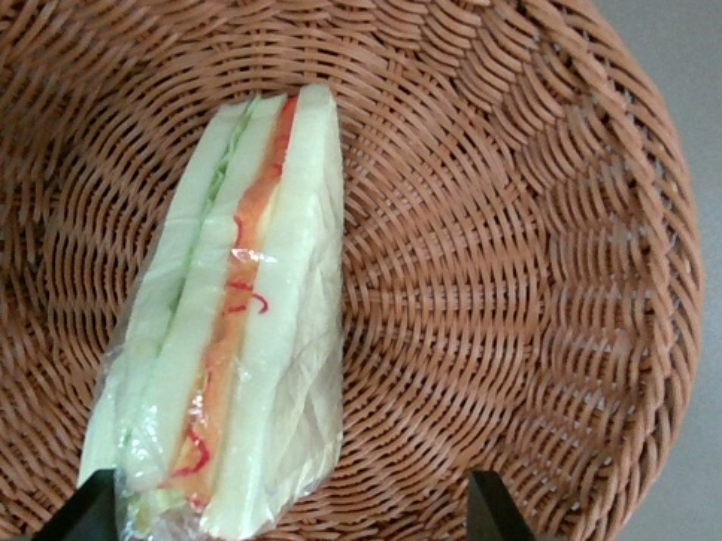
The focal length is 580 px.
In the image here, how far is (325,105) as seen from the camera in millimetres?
203

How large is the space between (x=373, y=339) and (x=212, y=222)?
9.4 centimetres

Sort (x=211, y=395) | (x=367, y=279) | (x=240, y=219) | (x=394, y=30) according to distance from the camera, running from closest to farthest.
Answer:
(x=211, y=395) → (x=240, y=219) → (x=394, y=30) → (x=367, y=279)

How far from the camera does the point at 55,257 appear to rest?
0.811ft

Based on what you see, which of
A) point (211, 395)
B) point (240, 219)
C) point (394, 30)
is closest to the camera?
point (211, 395)

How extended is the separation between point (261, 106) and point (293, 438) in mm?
116

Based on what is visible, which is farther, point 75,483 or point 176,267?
point 75,483

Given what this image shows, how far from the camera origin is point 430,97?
22.8 centimetres

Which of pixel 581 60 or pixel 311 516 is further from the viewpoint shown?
pixel 311 516

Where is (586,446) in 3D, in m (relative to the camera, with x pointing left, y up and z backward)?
(-0.083, -0.065, -0.212)

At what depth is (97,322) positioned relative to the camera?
251mm

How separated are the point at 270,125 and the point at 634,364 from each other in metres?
0.149

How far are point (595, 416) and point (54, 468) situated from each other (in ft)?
0.741

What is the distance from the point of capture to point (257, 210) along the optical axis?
0.177 meters

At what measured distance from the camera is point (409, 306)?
0.238 meters

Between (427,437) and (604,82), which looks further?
(427,437)

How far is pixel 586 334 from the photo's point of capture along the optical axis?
0.220m

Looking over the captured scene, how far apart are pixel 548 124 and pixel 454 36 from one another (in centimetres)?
4.5

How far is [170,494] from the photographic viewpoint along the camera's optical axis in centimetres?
14.4

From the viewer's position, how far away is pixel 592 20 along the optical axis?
178mm

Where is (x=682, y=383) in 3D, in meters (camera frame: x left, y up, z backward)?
(-0.106, -0.038, -0.192)

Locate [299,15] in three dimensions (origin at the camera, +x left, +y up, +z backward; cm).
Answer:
(2.4, 9.6, -22.2)

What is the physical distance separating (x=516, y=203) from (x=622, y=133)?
2.20 inches
